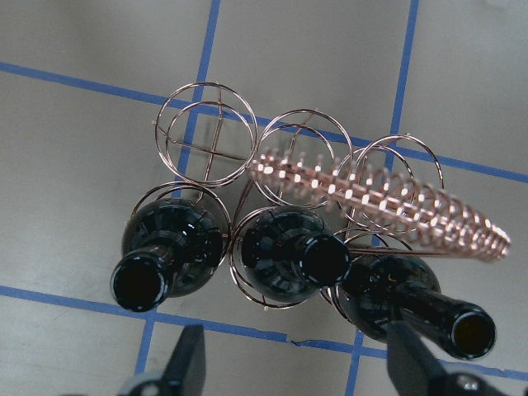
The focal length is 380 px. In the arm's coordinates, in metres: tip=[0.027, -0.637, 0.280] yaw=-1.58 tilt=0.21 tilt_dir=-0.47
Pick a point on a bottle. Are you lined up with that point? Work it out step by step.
Bottle: pixel (147, 271)
Spot straight below the gripper: (268, 296)
Error right in the picture: about -0.064 m
Error up in the picture: about 0.027 m
Picture right, in the arm's axes = (cos(yaw), sin(yaw)) = (cos(-1.58), sin(-1.58)) = (-0.009, -1.000)
Picture up, in the arm's axes = (-sin(yaw), cos(yaw)) = (1.000, -0.009)
Move = error right * picture right + error up * picture up = -0.064 * (-0.009, -1.000) + 0.027 * (1.000, -0.009) = (0.028, 0.064) m
Target = tip + move = (0.027, -0.637) + (0.028, 0.064) = (0.055, -0.573) m
Distance to move = sqrt(0.028^2 + 0.064^2) = 0.070 m
Lined up (within 0.02 m)? 0.070 >= 0.02, so no
